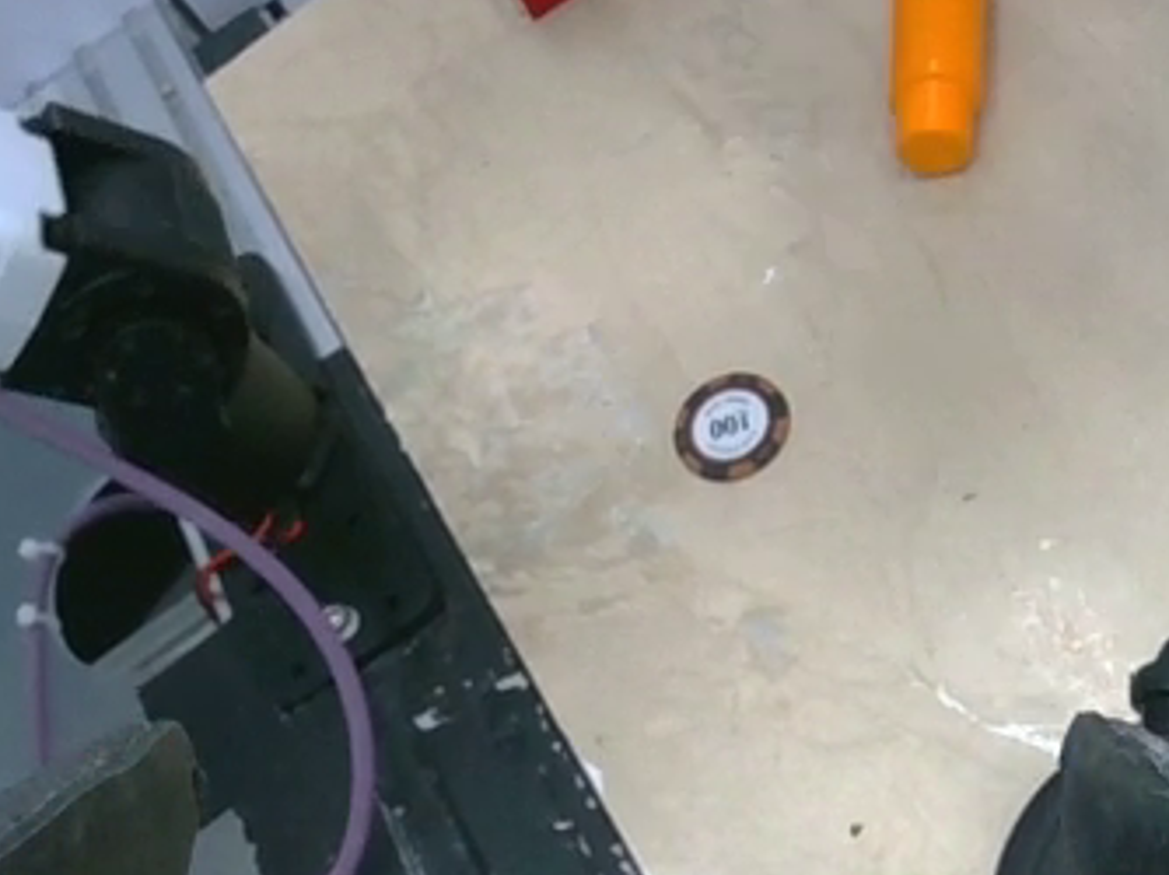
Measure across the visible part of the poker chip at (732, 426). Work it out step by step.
Real span ≈ 4.0 cm
Edges: (677, 454), (784, 401)
Span in the image = √((784 - 677)² + (454 - 401)²) = 119 px
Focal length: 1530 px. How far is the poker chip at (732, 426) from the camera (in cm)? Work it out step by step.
Depth = focal length · real span / span in the image = 1530 · 4.0 / 119 = 51.4 cm
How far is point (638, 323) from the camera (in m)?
0.545
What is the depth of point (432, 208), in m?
0.608
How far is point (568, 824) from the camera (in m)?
0.471
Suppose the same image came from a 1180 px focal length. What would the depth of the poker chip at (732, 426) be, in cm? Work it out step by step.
Depth = focal length · real span / span in the image = 1180 · 4.0 / 119 = 39.7 cm
